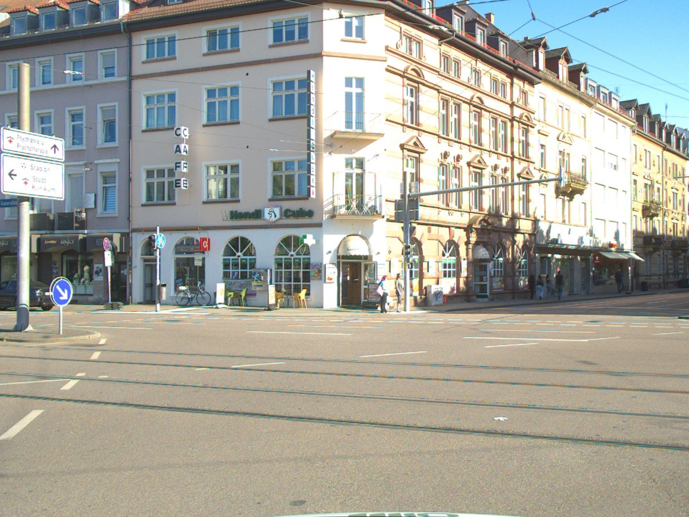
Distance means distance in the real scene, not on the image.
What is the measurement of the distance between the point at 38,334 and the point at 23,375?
694 cm

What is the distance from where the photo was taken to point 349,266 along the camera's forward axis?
3605cm

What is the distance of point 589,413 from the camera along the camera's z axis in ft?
23.7

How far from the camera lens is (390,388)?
350 inches

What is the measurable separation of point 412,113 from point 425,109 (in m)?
0.87

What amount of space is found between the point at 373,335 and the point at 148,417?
32.6 ft

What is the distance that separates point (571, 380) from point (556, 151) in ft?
148

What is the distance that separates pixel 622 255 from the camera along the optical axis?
5977 centimetres

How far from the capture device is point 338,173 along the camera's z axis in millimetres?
33563

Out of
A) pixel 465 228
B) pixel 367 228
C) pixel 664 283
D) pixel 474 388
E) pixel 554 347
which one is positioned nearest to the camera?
pixel 474 388

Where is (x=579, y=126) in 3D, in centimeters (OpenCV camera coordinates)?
(1890, -1007, 5523)

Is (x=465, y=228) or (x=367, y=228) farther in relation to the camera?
(x=465, y=228)

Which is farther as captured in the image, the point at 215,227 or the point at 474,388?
the point at 215,227

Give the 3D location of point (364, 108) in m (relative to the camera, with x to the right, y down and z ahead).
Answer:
(1.01, -7.00, 34.08)

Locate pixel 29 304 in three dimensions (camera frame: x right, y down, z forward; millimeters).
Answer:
(-15015, 2098, 33662)

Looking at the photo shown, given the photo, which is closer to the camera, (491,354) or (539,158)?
(491,354)

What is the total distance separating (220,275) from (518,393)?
2884cm

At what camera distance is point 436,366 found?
10.9 m

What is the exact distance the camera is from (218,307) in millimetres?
33201

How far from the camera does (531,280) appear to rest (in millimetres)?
46195

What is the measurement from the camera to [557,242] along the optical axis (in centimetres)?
5039

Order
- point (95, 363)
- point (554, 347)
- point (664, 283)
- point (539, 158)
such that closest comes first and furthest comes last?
point (95, 363) < point (554, 347) < point (539, 158) < point (664, 283)

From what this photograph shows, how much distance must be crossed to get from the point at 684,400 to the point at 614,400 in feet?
2.60
